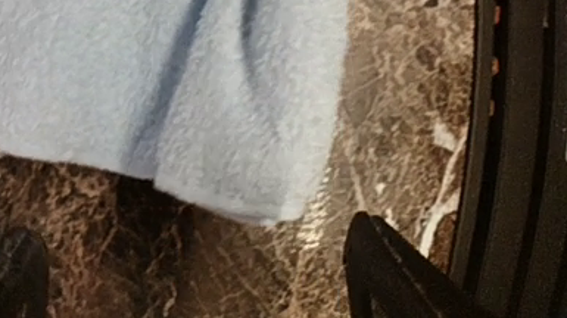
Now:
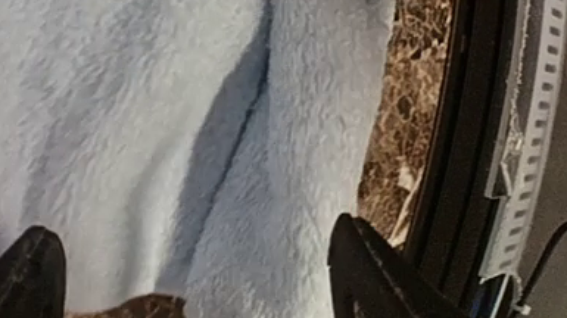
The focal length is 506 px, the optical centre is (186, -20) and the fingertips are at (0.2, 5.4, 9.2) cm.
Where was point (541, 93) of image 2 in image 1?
out of view
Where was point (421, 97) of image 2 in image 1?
[448, 47]
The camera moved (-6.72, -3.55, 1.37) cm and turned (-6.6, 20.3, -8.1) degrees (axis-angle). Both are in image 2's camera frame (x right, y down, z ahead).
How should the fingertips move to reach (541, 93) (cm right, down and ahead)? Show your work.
Same point in image 1: out of view, so can't triangulate
Depth by eye ≈ 23.5 cm
Right of the camera ≈ 20.3 cm
Down from the camera ≈ 6.4 cm
Offset = (right, down, depth) − fingertips = (20.3, 6.4, 23.5) − (0.2, 5.4, 9.2) = (20.1, 1.0, 14.3) cm
Between the fingers? no
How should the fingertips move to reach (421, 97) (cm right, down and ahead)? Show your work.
Same point in image 1: (448, 47)
Lens distortion: large, but it has little effect on this depth
Without the rotation = (448, 47) rotated by (6.6, -20.3, 8.1) degrees = (241, 4)
Parallax in x = 241 − 421 = -180 px
Pixels from centre = 241 − 186 = 55 px
Depth = (focal length × move right − pixels from centre × move ahead) ÷ parallax = (506 × (-6.72) − 55 × 1.37) ÷ (-180) = (-3400.32 − 75.35) ÷ (-180) = -3475.67 ÷ (-180) = 19.3 cm
Right of the camera ≈ 9.9 cm
Down from the camera ≈ 4.9 cm
Offset = (right, down, depth) − fingertips = (9.9, 4.9, 19.3) − (0.2, 5.4, 9.2) = (9.7, -0.5, 10.1) cm
Between the fingers? no
